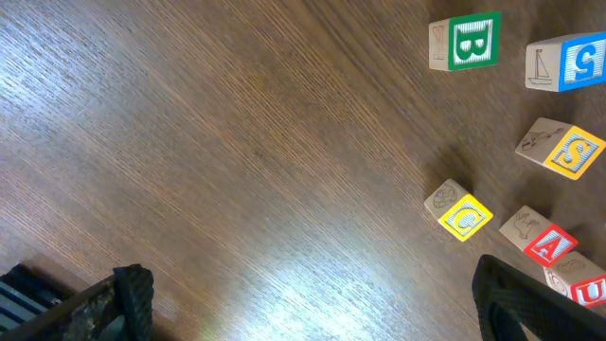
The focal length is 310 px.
Operator: Tell me whether the jaws would still fall short of the yellow-faced block at <468, 216> once pushed 22 centimeters along their axis. (yes/no)
Robot: no
Operator: Tell me whether the jaws would still fall short of the cube at <464, 36> once pushed 30 centimeters along their axis. (yes/no)
Robot: no
Operator: Looking at the image, how far left or right of the fingertips is the yellow-faced block at <468, 216>?
Robot: right: 12.0 centimeters
Operator: Please give the horizontal and the vertical move that line up the jaws with the cube at <464, 36>.
Robot: right: 9.6 centimeters; up: 6.4 centimeters
